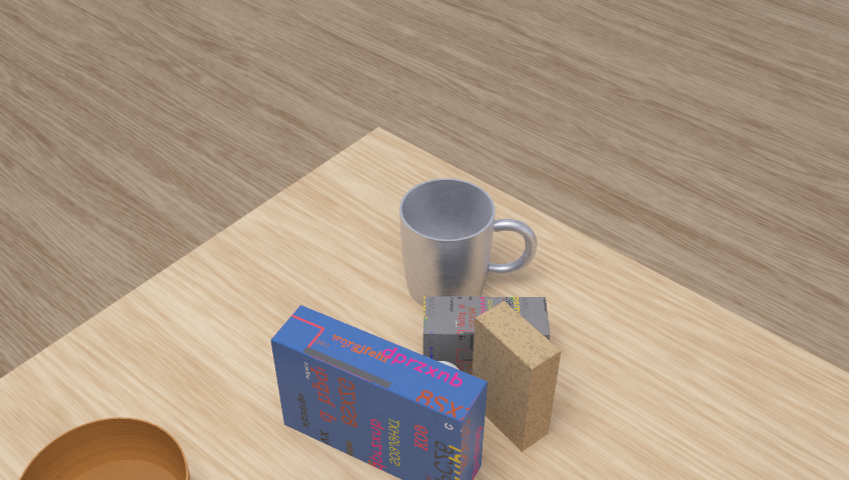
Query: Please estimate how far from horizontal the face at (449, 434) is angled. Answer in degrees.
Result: 90
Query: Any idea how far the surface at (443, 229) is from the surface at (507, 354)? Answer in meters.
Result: 0.203
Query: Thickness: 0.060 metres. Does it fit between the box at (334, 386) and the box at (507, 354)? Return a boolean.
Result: false
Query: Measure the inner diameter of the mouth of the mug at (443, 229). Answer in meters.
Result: 0.074
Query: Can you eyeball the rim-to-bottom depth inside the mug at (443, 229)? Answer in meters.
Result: 0.081
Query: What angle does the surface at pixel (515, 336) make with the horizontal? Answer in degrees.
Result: 0
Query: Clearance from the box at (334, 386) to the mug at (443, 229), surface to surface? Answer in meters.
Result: 0.115
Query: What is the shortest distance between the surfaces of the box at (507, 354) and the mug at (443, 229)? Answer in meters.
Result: 0.079
